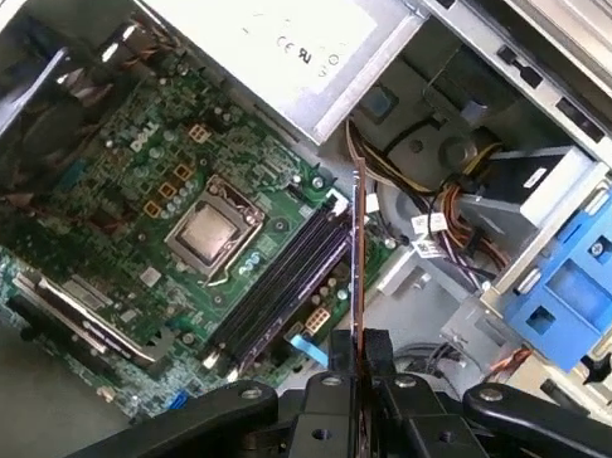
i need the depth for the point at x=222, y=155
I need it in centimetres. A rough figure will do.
The depth is 38 centimetres.
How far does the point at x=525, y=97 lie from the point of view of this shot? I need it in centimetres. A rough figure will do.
The point at x=525, y=97 sits about 24 centimetres away.
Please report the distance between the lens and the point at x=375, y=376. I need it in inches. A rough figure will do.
Its depth is about 5 inches.
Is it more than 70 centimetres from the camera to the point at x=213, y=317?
No
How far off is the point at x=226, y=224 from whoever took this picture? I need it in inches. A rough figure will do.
The camera is 15 inches from the point at x=226, y=224.
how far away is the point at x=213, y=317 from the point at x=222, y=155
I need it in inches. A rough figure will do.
Estimated: 5 inches.
